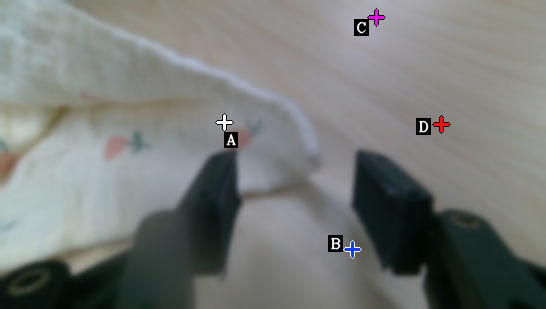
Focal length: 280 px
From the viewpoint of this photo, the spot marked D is 14.1 cm away.
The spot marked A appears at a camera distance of 14.9 cm.
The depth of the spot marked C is 19.5 cm.
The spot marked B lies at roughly 11.6 cm from the camera.
